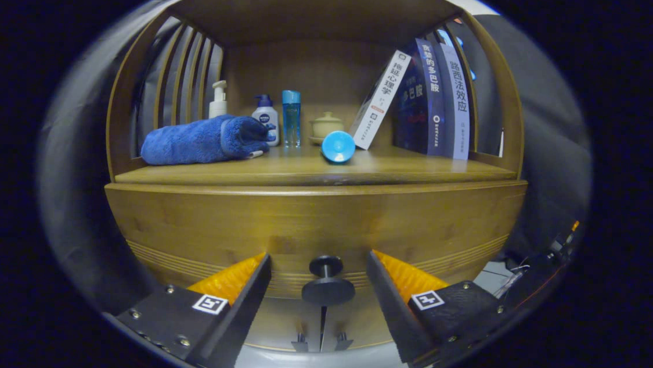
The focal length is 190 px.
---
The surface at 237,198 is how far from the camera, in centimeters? ~12.4 centimetres
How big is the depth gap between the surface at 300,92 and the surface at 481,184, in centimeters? ~28.3 centimetres
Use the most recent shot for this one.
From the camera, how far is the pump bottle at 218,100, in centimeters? ~33.2 centimetres
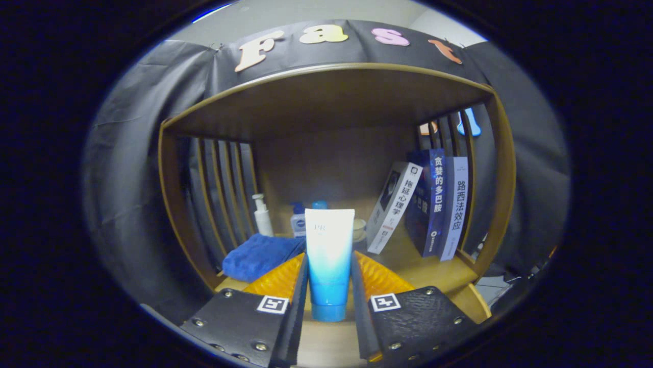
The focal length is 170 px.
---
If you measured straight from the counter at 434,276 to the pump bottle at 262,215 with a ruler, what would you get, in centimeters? ~45.4 centimetres
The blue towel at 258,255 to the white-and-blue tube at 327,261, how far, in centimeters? ~25.4 centimetres
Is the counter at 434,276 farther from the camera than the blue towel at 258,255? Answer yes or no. No
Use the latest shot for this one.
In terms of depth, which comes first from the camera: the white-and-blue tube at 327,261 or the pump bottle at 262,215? The white-and-blue tube
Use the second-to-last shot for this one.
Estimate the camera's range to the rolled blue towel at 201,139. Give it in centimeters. ~17.4 centimetres
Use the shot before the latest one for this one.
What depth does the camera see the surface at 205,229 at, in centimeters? ~12.8 centimetres
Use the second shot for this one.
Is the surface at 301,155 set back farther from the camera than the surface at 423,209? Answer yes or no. Yes
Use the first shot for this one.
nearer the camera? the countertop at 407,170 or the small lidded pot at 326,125 The countertop
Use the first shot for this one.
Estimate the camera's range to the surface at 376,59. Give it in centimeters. ~41.4 centimetres
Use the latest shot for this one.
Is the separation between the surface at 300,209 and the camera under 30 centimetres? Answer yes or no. No
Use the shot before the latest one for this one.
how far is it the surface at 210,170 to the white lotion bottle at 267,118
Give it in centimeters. ~28.2 centimetres
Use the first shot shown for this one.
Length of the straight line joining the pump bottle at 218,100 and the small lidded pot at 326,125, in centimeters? ~25.1 centimetres
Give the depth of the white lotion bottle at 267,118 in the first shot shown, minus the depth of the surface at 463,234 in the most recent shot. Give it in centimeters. 12.7 centimetres
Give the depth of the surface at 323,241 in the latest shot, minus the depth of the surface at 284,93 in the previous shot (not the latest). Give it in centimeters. -22.1 centimetres
